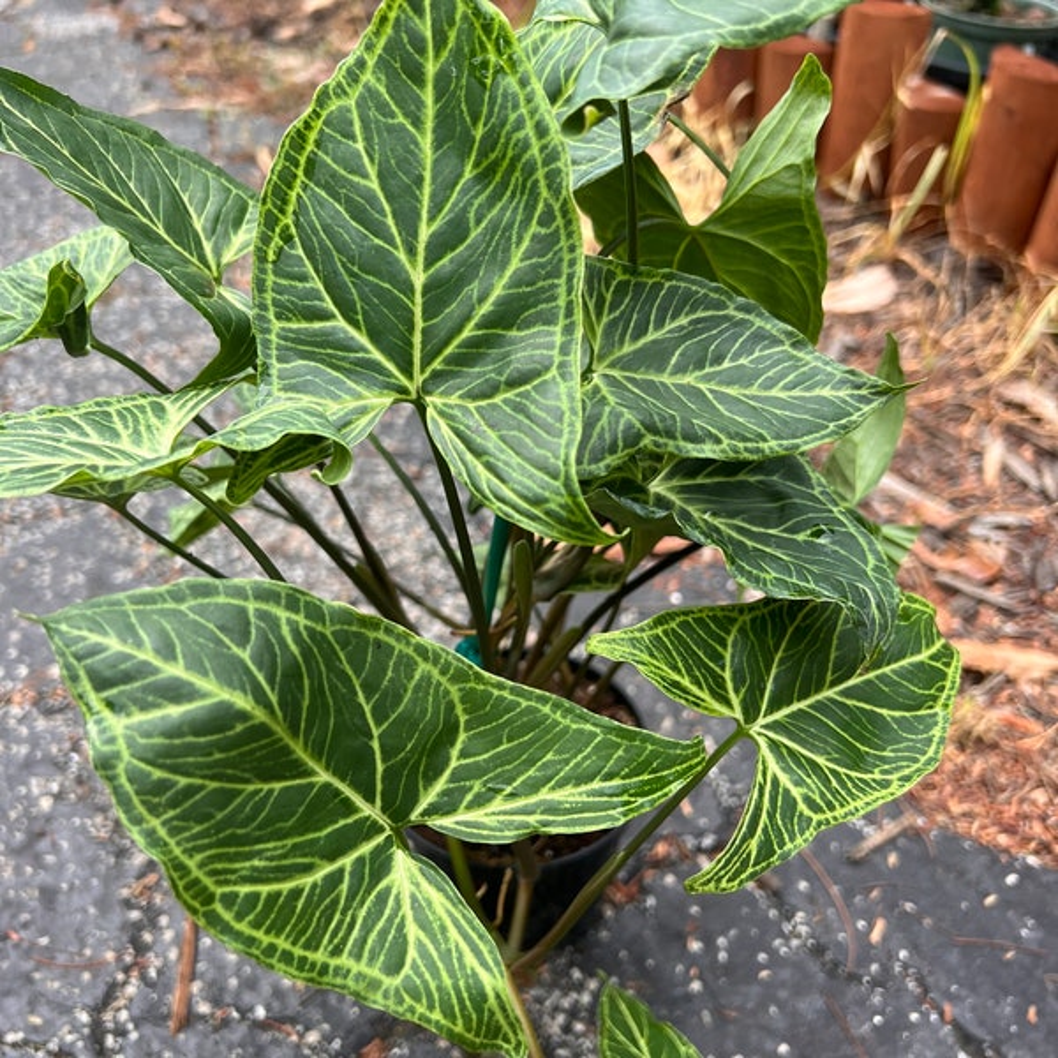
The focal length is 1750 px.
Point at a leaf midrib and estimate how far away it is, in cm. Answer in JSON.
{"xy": [238, 704], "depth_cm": 80.7}
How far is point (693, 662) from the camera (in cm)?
94.7
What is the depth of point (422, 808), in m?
0.86
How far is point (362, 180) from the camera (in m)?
0.82
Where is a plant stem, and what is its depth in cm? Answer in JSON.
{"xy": [466, 559], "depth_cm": 97.7}
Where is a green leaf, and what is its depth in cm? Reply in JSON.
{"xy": [335, 782], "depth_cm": 84.8}
